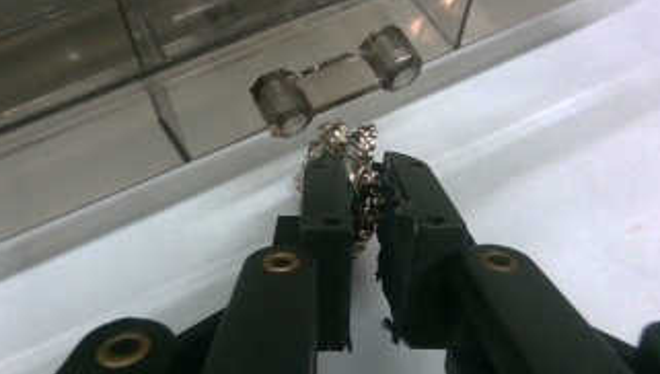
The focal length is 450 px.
1. What distance separates the surface at (307, 296) from the camera in inches? Leave out the unit.
2.5
2. Check whether the distance from the camera to the surface at (482, 116) is below 10 inches.
yes
3. Measure how far the surface at (482, 116) and the surface at (227, 85) are from each other. Answer in inches. Leave out the unit.
3.5
4. how far the surface at (132, 105) from the surface at (438, 5)
Answer in inches. Leave out the unit.
2.6
